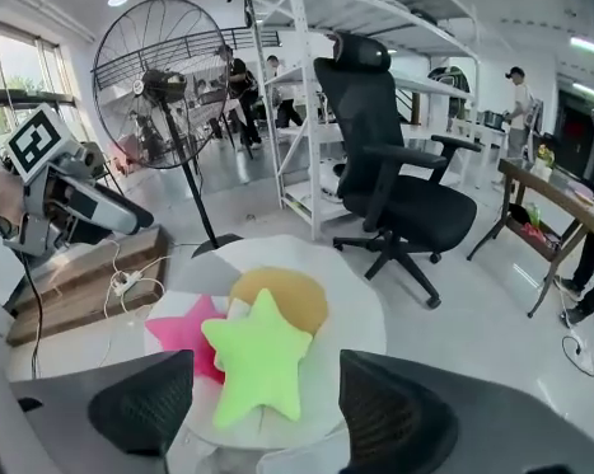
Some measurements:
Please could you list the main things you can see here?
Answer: I can see a green star, a pink star, a rounded tan item, a black office chair, a large fan, white shelves, a wooden table, a robotic arm and a few people.
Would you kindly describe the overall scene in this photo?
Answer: This is a bright indoor workspace with a pale floor, large windows and several people in the background. Soft star-shaped items rest on a round white surface between the dark gripper fingers. Furniture, shelving and a robotic arm are spread around the room.
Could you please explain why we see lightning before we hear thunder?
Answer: Light travels much faster than sound, so the flash reaches us first.
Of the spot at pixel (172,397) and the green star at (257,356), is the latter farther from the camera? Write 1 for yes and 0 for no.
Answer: 1
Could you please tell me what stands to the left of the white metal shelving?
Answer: A large black pedestal fan.
